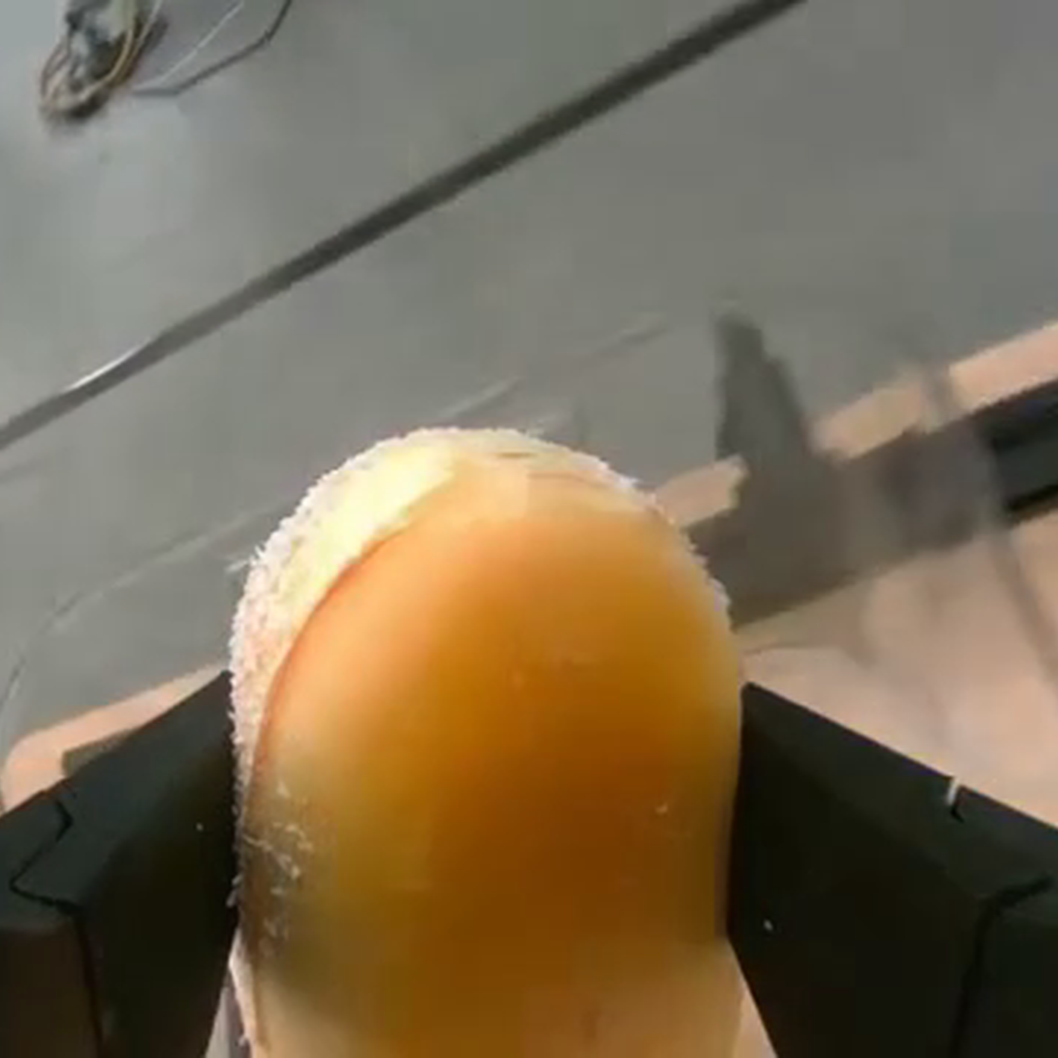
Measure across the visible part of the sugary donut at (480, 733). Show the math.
Physical span ≈ 4.5 cm
Opposite edges: (233, 743), (739, 743)
Apparent span = 739 - 233 = 506 px
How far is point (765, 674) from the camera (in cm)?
22.0
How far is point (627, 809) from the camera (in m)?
0.08
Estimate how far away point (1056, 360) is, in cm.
21.2
